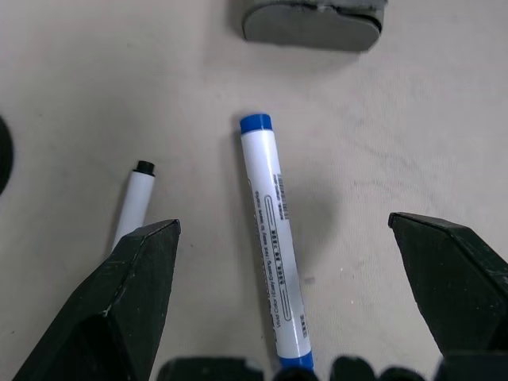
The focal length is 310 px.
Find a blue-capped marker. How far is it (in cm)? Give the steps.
Pixel: (273, 239)
Opposite edges: (260, 245), (292, 240)
Size in the image = √((292 - 260)² + (245 - 240)²) = 32 px
True size ≈ 1.2 cm
Depth = focal length · true size / size in the image = 310 · 1.2 / 32 = 11.6 cm
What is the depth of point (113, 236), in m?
0.131
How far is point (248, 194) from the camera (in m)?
0.132
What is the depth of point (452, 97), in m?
0.137
